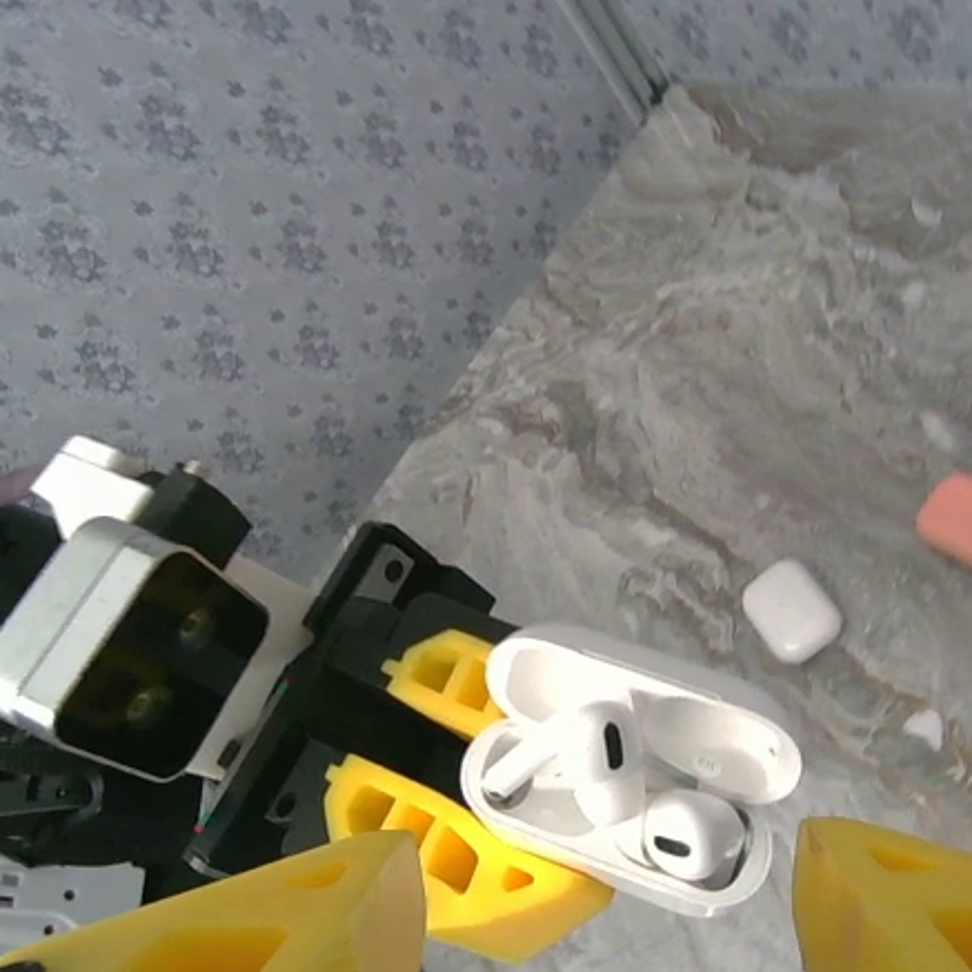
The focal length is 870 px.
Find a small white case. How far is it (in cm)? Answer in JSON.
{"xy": [712, 735], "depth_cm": 15.1}
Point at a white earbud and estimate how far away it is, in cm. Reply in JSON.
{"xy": [692, 835], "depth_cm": 14.4}
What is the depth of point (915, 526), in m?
0.487
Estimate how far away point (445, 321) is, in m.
0.837
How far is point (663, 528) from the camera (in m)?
0.593
